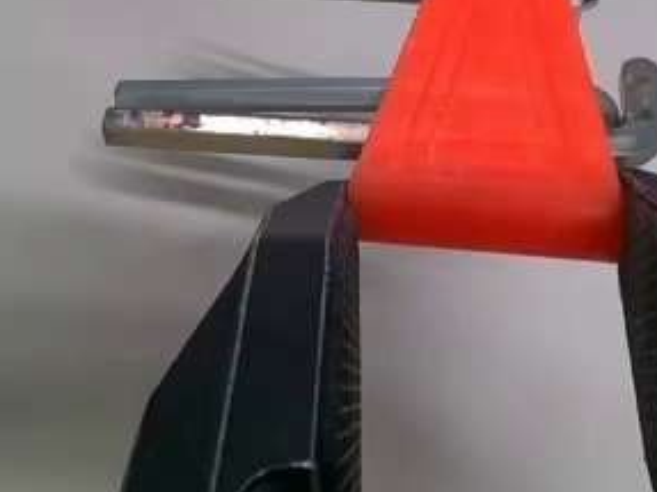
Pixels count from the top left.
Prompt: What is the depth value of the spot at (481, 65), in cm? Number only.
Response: 10.5

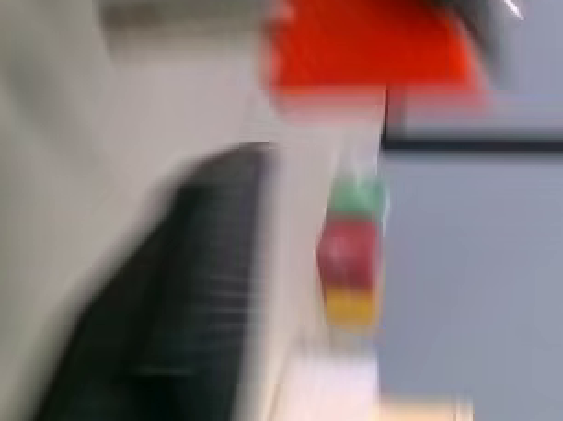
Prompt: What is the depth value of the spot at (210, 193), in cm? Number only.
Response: 8.4

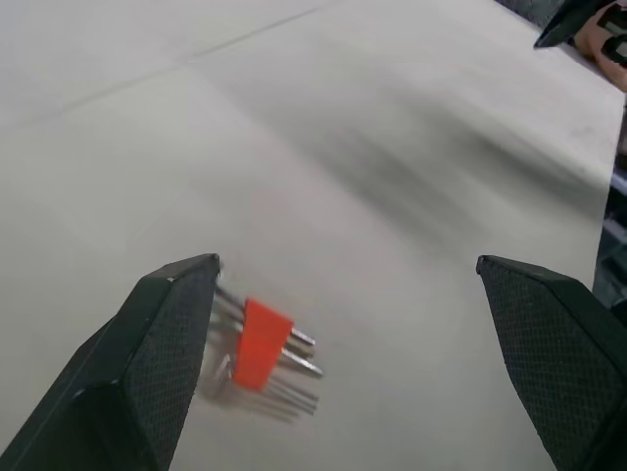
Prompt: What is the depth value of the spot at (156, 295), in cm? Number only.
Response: 7.0

